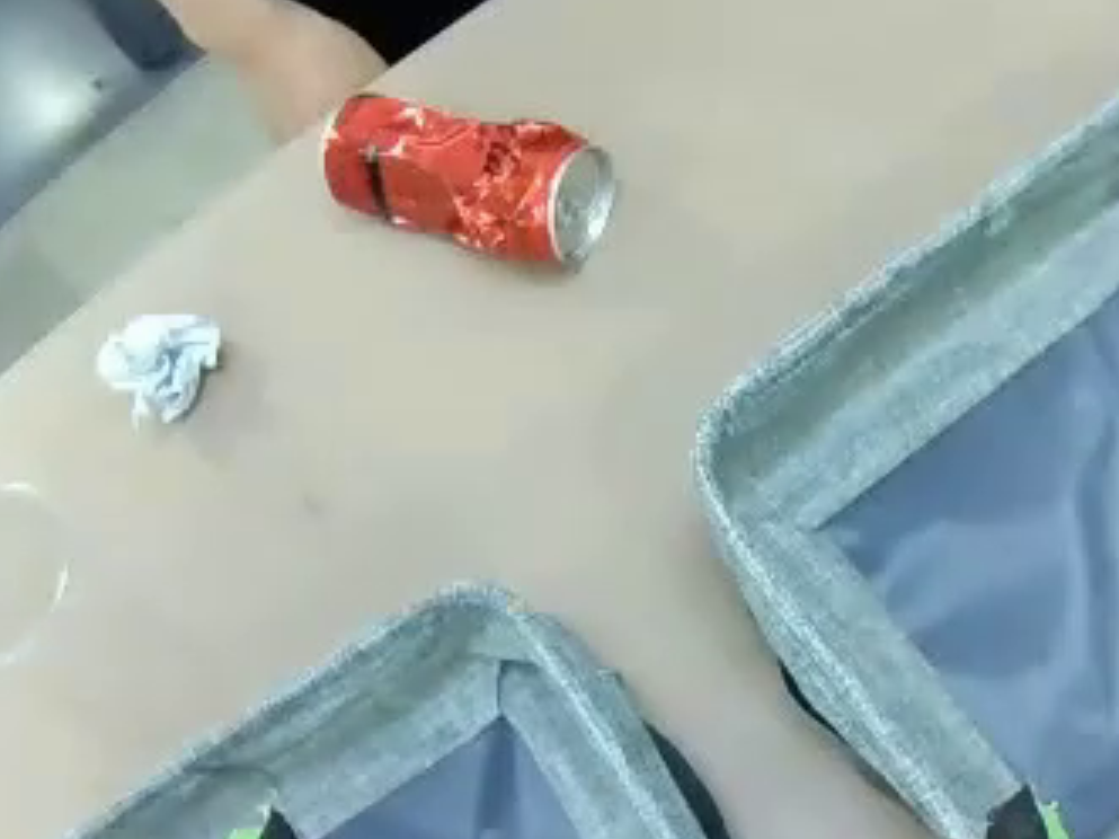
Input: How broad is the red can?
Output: Side to side, the width of the red can is about 5.3cm.
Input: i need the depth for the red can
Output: The red can has a depth from the camera of 48.8cm.
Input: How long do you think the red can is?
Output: Lengthwise, the red can comes in at around 12.9cm.
